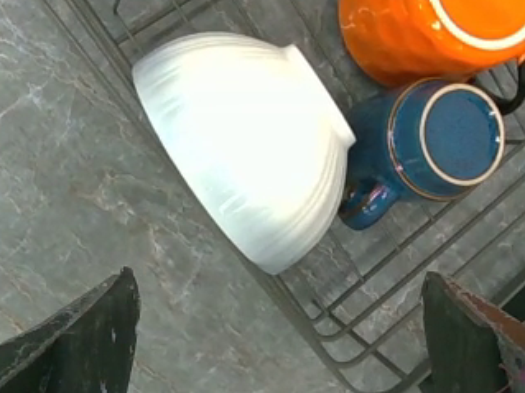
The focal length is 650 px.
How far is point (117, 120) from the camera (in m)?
0.36
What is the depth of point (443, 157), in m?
0.31
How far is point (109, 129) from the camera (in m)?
0.36
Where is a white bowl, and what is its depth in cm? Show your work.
Pixel: (242, 112)
Edges: (190, 36), (322, 235)
Apparent span = √((322 − 190)² + (235 − 36)²) = 239 px
True span ≈ 10.2 cm
Depth = focal length × true span / apparent span = 650 × 10.2 / 239 = 27.7 cm
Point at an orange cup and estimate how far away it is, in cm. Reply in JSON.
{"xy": [446, 0], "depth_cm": 30.4}
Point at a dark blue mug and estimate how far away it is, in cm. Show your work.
Pixel: (428, 134)
Edges: (395, 91), (431, 200)
Apparent span = √((431 − 395)² + (200 − 91)²) = 115 px
True span ≈ 5.8 cm
Depth = focal length × true span / apparent span = 650 × 5.8 / 115 = 32.8 cm
